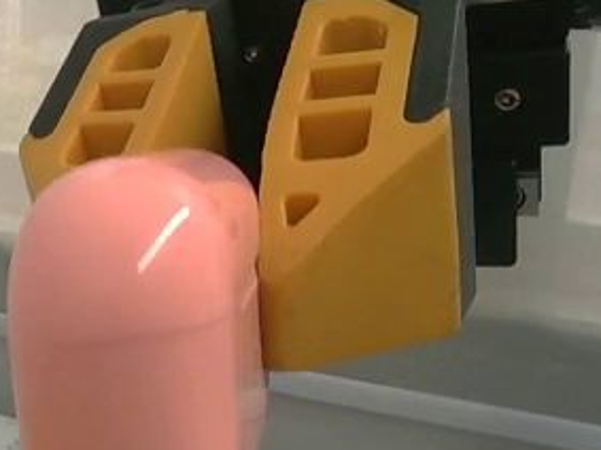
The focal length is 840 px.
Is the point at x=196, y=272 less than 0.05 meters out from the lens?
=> no
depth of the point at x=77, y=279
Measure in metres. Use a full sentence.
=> The image puts the point at x=77, y=279 at a depth of 0.066 meters.
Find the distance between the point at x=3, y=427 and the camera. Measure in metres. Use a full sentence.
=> The range from the camera to the point at x=3, y=427 is 0.774 meters.
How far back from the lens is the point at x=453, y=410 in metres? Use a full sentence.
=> Relative to the camera, the point at x=453, y=410 sits at a depth of 0.826 meters.
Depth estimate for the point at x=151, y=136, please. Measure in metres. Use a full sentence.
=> From where the picture was taken, the point at x=151, y=136 is about 0.126 meters away.
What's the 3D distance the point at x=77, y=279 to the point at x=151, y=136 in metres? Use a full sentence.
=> The distance from the point at x=77, y=279 to the point at x=151, y=136 is 0.063 meters.
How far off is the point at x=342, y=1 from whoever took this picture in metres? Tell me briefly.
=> The point at x=342, y=1 sits 0.141 meters from the camera.
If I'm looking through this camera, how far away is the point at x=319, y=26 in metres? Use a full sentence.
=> Relative to the camera, the point at x=319, y=26 sits at a depth of 0.137 meters.
